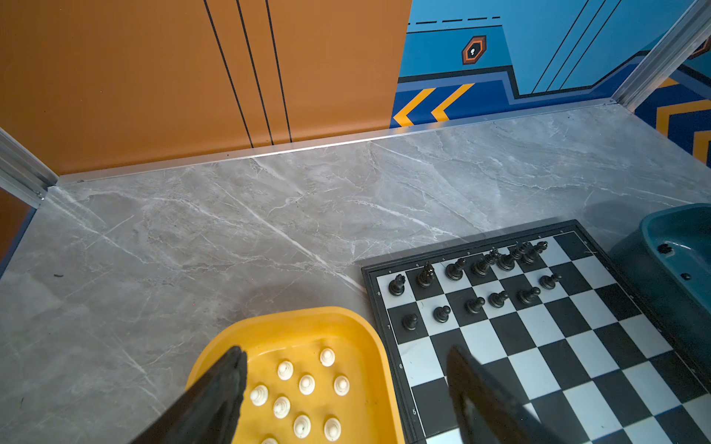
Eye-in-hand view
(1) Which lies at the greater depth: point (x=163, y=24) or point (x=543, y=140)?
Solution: Point (x=543, y=140).
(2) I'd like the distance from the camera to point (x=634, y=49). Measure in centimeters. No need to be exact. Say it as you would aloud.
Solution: Fifty-two centimetres.
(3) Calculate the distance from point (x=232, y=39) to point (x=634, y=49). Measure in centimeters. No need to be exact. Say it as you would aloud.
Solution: Seventy-nine centimetres.
